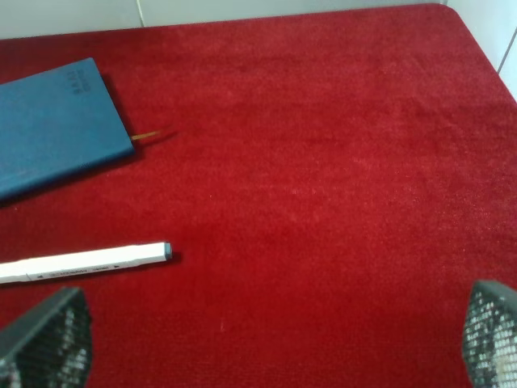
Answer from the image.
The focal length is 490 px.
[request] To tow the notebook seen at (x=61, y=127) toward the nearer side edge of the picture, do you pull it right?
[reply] no
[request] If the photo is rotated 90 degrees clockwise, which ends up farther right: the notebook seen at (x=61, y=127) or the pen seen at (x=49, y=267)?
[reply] the notebook
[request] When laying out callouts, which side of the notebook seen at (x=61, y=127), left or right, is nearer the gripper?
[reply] right
